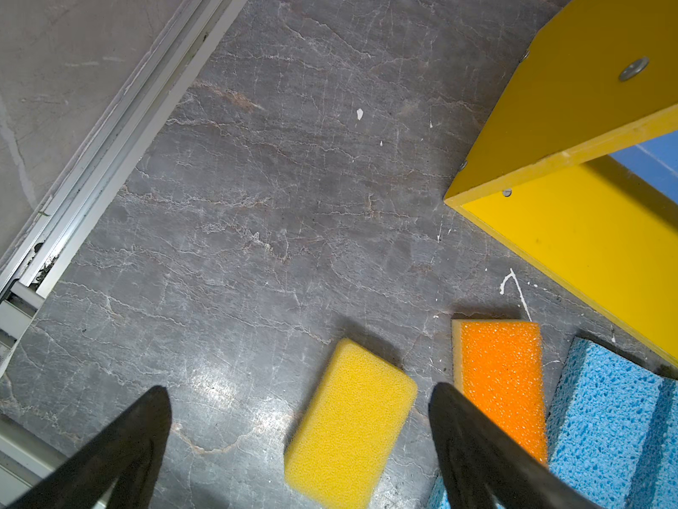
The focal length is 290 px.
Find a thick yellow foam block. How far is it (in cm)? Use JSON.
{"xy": [351, 425], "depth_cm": 23.2}
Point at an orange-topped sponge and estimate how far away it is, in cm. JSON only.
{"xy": [495, 347], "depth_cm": 24.5}
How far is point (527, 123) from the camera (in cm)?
20.5
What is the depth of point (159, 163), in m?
0.262
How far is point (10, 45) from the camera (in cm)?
20.9
